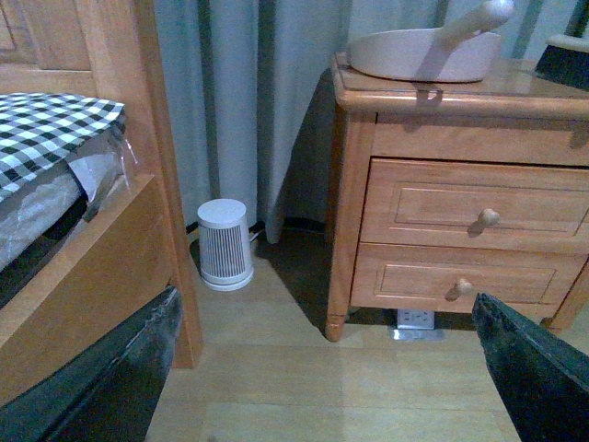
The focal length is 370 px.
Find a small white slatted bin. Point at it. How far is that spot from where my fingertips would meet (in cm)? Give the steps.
Where the fingertips would meet: pixel (326, 303), depth ~ 10.2 cm
Small white slatted bin: pixel (224, 245), depth ~ 84.6 cm
Ahead = object depth - fingertip depth = 84.6 - 10.2 = 74.4 cm
Right of the fingertips ~ -17.0 cm
Down from the fingertips ~ 2.3 cm
Total distance = sqrt(ahead**2 + right**2 + down**2) = sqrt(74.4**2 + (-17.0)**2 + 2.3**2) = 76.4 cm
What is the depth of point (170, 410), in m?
0.635
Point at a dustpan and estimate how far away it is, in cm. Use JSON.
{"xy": [423, 51], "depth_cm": 50.6}
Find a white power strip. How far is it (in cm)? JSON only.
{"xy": [416, 320], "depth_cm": 79.5}
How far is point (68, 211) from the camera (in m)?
0.375
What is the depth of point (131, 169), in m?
0.459
